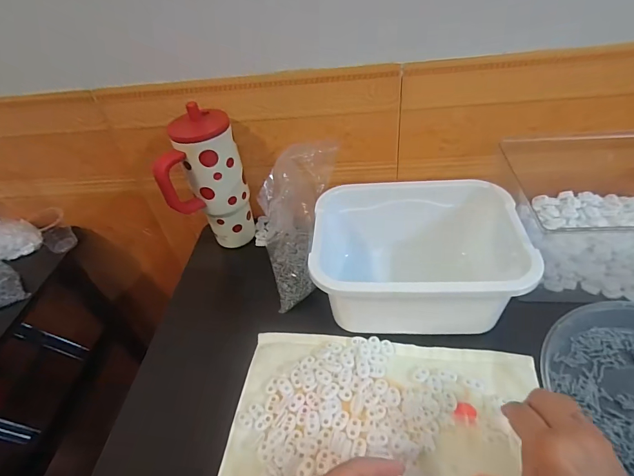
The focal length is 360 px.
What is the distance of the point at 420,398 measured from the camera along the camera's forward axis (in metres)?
0.400

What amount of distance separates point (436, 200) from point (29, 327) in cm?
84.7

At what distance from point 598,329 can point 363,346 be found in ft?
0.945

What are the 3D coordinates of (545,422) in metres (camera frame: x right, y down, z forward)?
(0.188, 0.152, 0.295)

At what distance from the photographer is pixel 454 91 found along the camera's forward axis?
0.505 metres

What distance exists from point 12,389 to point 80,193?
16.91 inches

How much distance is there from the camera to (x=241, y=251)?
2.250 feet

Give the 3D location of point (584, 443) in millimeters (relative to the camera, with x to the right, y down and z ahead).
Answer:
(202, 155, 271)

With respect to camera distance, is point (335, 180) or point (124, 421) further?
point (335, 180)

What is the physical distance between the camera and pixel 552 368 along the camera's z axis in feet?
1.369

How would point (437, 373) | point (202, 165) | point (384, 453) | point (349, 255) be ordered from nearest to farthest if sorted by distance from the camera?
point (384, 453), point (437, 373), point (202, 165), point (349, 255)

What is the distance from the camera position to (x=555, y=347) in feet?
1.399

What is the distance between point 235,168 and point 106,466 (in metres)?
0.406

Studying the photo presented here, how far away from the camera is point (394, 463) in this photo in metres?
0.309

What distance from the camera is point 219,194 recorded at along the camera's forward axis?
0.550 meters

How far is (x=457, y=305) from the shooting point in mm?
442

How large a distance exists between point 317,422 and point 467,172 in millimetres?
432

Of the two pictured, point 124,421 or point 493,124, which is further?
point 493,124

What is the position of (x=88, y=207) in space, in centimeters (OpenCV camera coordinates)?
(-48.6, -6.5, 77.3)

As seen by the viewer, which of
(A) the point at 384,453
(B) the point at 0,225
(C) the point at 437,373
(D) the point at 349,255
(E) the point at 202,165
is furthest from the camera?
(B) the point at 0,225

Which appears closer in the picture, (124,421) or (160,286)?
(124,421)

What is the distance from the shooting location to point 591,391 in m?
0.391

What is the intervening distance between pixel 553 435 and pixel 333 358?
0.767 feet
